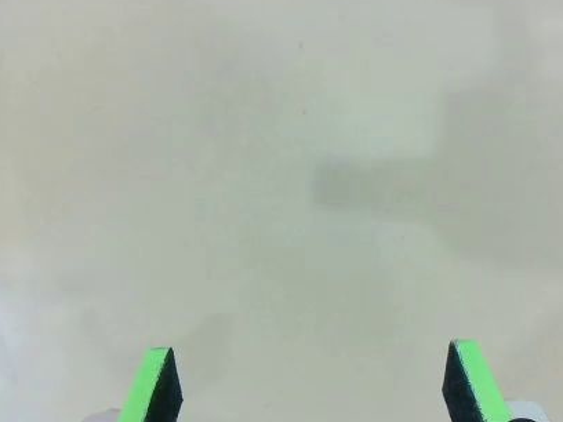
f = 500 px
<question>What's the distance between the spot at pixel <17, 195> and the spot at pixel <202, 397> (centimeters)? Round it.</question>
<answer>22 cm.</answer>
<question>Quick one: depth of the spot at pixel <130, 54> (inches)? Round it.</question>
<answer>13 in.</answer>
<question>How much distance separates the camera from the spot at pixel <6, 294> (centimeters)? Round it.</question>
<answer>41 cm.</answer>
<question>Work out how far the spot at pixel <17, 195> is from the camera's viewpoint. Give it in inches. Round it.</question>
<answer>15 in.</answer>
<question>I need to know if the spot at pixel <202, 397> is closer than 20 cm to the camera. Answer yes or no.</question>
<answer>No.</answer>
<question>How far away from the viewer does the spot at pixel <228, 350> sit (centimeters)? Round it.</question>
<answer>36 cm.</answer>
